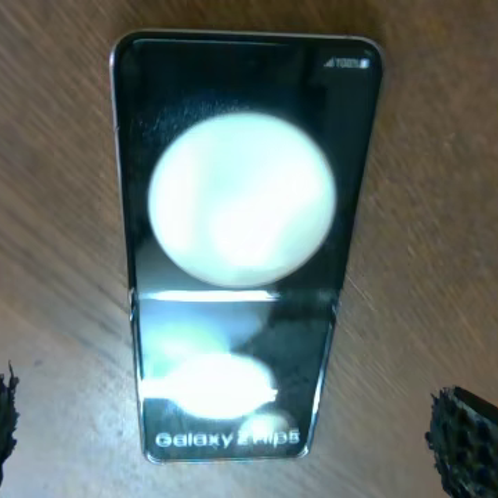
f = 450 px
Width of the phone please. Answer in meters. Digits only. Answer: 0.072
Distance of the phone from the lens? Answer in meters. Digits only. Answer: 0.124
